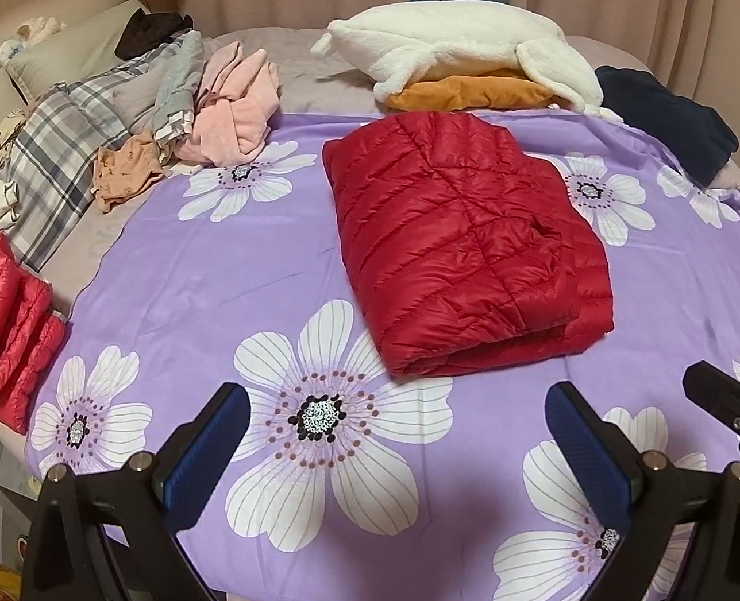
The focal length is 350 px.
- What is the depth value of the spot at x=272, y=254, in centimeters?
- about 44.6 cm
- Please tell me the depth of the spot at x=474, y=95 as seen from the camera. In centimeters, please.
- about 51.9 cm
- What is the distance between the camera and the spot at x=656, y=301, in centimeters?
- about 33.4 cm
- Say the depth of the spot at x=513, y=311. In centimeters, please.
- about 24.6 cm
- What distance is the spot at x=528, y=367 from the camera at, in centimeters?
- about 31.3 cm
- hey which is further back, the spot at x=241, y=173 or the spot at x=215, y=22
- the spot at x=215, y=22
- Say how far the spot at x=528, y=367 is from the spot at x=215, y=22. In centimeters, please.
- about 164.6 cm
